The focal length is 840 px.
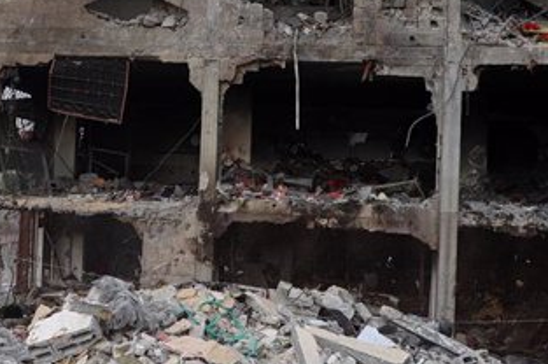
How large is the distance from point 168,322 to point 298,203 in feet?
16.1

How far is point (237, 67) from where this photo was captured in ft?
47.8

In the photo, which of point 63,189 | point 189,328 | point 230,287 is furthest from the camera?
point 63,189

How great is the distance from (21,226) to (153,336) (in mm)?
7775

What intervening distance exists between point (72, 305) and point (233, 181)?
605 centimetres

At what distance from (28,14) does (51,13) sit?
0.42 metres

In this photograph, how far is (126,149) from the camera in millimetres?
18113

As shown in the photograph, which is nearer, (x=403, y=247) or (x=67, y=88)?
(x=67, y=88)

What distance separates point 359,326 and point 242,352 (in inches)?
103

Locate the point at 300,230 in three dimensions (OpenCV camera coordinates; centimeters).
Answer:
(50, 96, 1705)

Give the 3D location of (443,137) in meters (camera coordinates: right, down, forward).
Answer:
(2.83, -0.76, 14.83)

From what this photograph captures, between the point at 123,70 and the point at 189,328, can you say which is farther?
the point at 123,70

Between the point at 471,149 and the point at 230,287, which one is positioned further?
the point at 471,149

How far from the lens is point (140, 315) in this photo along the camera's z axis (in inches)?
392

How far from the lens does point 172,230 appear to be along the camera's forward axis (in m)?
14.6

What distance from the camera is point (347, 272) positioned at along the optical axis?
17275mm

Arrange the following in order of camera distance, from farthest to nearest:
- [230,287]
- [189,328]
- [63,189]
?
[63,189], [230,287], [189,328]

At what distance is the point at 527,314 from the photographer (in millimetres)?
17542

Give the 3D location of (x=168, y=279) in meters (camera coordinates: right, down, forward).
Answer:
(-1.84, 1.70, 14.58)

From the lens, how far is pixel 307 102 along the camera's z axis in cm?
1833

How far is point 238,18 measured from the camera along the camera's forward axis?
577 inches

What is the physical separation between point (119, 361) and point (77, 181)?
27.9 feet

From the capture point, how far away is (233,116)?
1669cm
